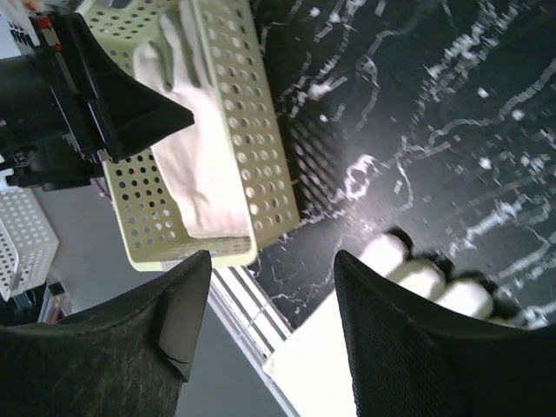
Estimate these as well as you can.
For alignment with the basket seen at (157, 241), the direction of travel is left.
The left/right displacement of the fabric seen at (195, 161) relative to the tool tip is 92 millimeters to the left.
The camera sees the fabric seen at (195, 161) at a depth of 386 millimeters.
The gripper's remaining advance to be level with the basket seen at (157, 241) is 168 millimeters.
